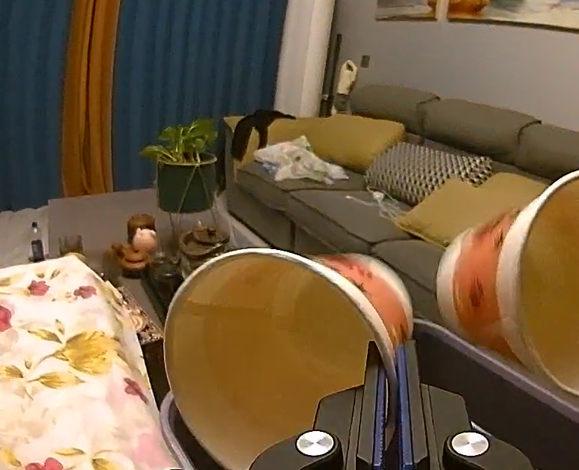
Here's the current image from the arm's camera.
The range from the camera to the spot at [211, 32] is 304.7 cm.
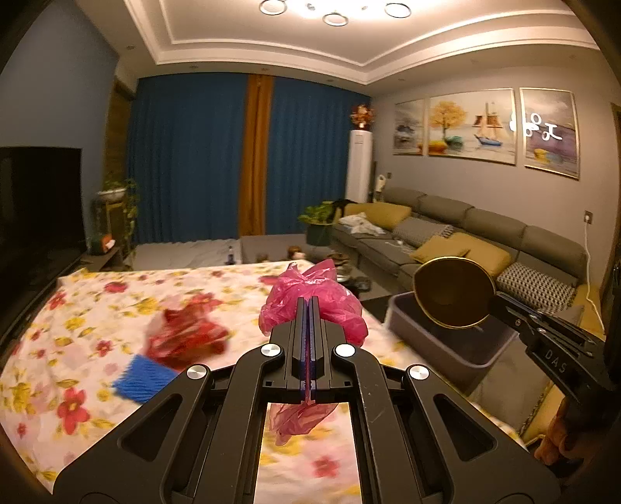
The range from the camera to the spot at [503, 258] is 138.9 cm.
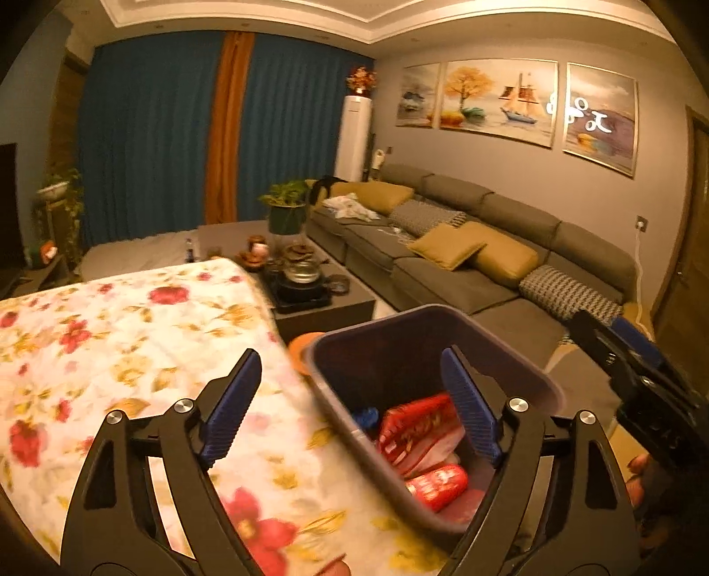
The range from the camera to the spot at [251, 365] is 10.1 cm.
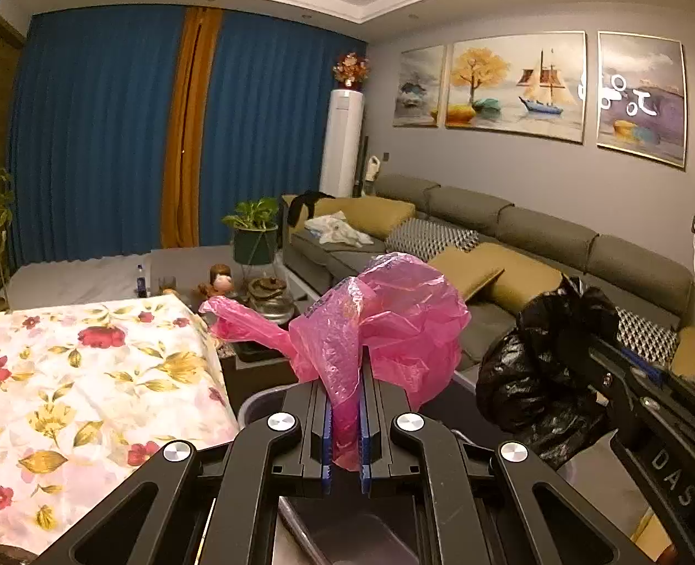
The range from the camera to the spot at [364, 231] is 264.3 cm.
